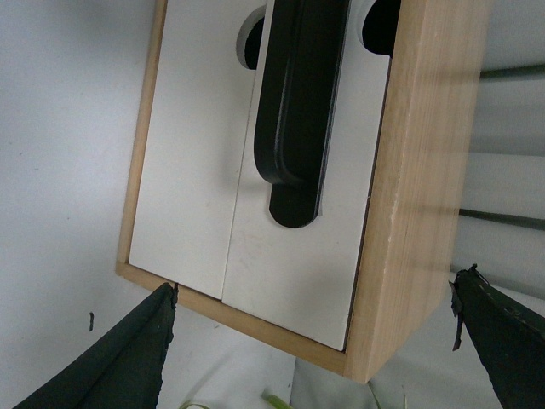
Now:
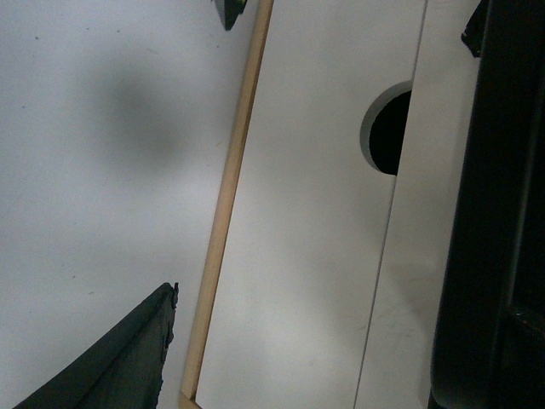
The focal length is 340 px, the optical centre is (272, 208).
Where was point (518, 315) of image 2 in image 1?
on the gripper
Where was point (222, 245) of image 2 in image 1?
[144, 142]
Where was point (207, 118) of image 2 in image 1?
[126, 38]
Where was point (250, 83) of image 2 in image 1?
[162, 11]
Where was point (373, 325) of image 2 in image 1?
[241, 166]
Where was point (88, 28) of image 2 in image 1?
out of view
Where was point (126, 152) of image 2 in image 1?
[57, 58]
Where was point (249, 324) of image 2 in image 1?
[165, 193]
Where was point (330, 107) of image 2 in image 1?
[218, 26]
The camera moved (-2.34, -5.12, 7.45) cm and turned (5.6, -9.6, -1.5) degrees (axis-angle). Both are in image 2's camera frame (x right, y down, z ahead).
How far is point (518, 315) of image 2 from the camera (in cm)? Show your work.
In image 1: it moves with the camera, so can't triangulate
Depth ~ 7.9 cm
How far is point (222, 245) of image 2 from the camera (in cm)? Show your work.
In image 1: (144, 142)
Lens distortion: small
With the camera's turn undone = (144, 142) rotated by (-5.6, 9.6, 1.5) degrees = (208, 176)
Shift in y = 176 - 245 = -69 px
Pixels from centre = 176 - 208 = -32 px
Depth = (focal length * move down - pixels from centre * move ahead) / shift = (340 * (-5.12) - (-32) * 7.45) / (-69) = (-1740.8 - (-238.4)) / (-69) = -1502.4 / (-69) = 21.8 cm
